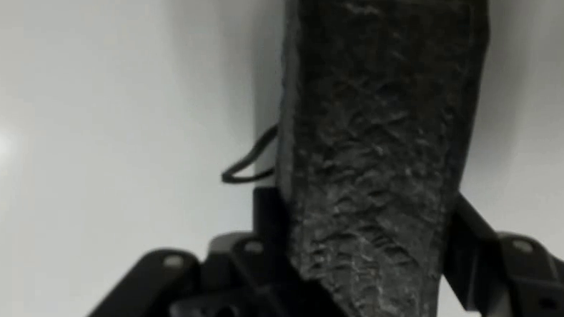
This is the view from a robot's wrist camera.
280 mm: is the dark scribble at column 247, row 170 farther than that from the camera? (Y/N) N
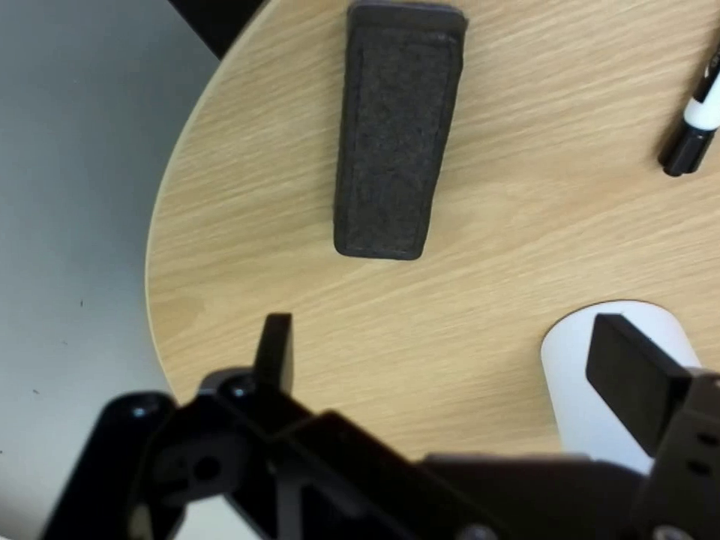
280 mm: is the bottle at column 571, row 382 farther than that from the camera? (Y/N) Y
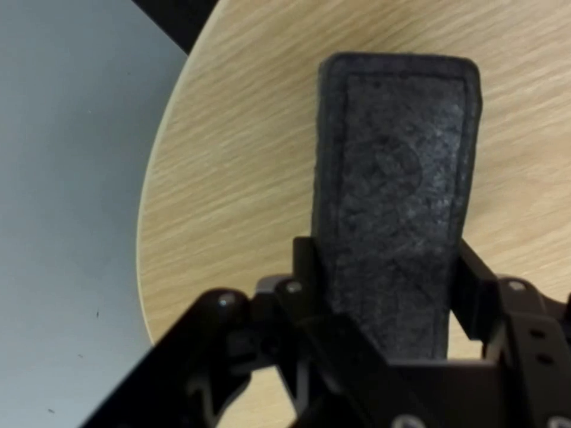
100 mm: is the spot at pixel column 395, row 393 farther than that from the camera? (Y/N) N
